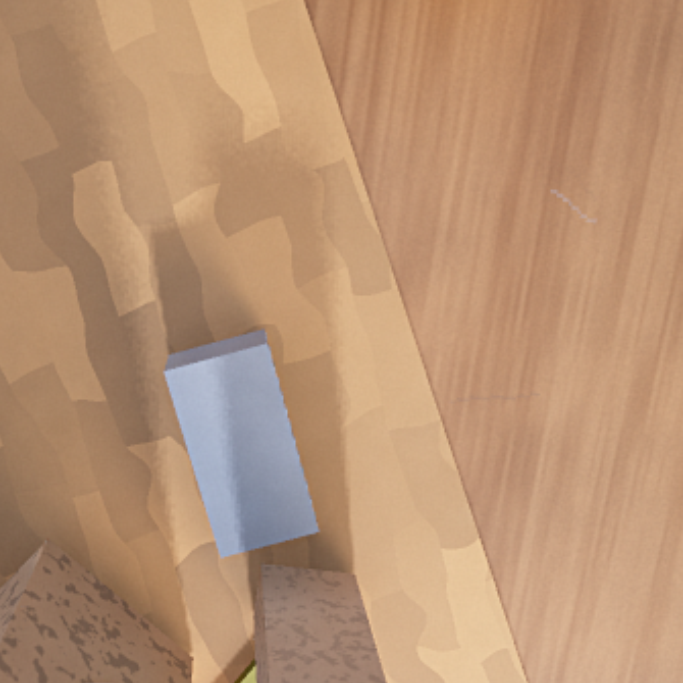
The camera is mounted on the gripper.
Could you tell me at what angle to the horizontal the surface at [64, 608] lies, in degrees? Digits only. 90
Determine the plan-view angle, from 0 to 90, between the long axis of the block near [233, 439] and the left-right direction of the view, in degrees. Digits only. 76
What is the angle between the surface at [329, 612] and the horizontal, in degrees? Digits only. 90
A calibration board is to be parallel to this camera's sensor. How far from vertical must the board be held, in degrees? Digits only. 76
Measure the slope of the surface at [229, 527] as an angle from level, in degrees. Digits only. 0
